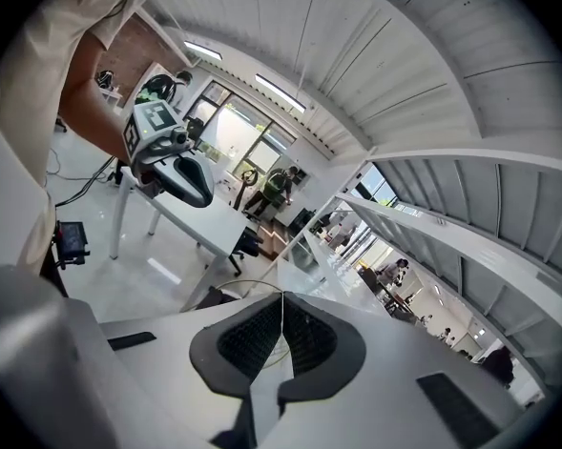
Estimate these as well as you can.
Input: From where the camera is, is the spot at <215, 150> the more distant one compared to the table near <204, 220>?
Output: yes
Input: Is it the case that the spot at <190, 101> lies farther from the camera than the spot at <253, 261>?
Output: yes
Input: Quick one: depth of the spot at <364, 275>? Round it. Use a full sentence.
Output: The spot at <364, 275> sits 7 feet from the camera.
Input: For this image, determine the depth of the spot at <330, 132>. Round it. Use a full sentence.
Output: The z-distance from the camera to the spot at <330, 132> is 10 feet.
